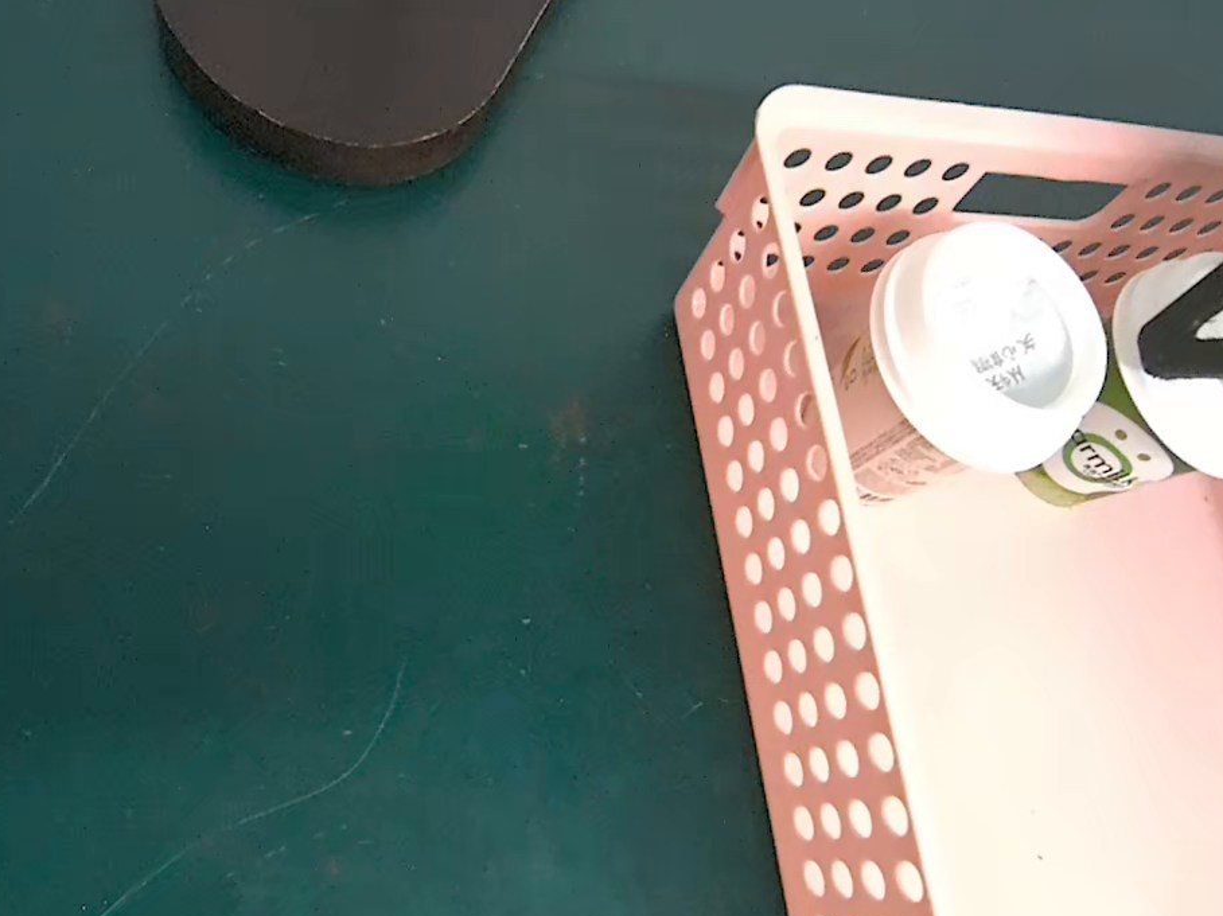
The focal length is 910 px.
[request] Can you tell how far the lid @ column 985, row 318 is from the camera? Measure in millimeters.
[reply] about 268 mm
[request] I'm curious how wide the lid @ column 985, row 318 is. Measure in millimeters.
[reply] about 69 mm
